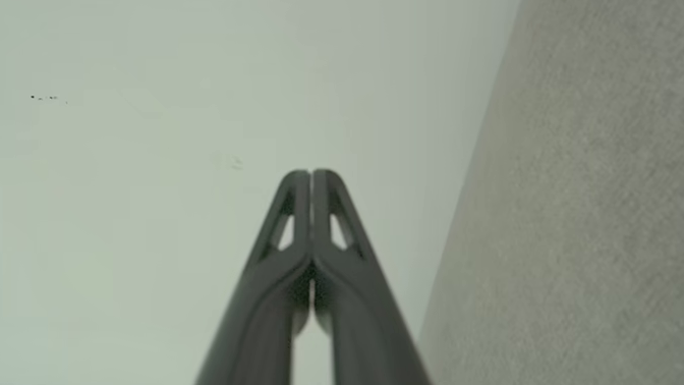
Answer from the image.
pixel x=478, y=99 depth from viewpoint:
612 millimeters
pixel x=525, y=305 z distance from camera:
312 millimeters
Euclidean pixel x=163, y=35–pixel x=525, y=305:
461 millimeters
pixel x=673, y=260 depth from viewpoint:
193 millimeters
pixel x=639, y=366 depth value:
210 millimeters
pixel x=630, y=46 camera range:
219 millimeters
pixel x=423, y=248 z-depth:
752 millimeters
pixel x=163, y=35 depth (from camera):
543 millimeters
